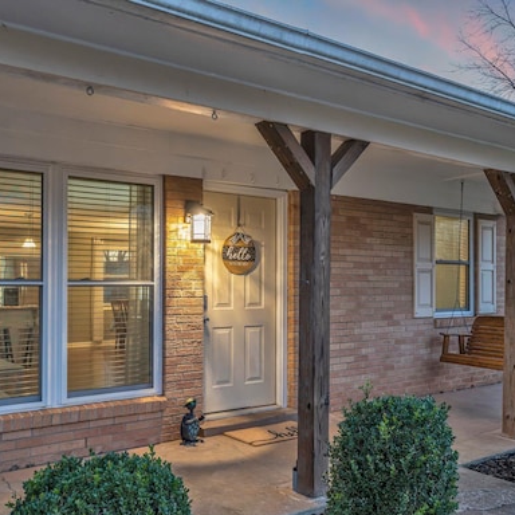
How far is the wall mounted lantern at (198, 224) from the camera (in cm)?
466.0
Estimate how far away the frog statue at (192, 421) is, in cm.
462.9
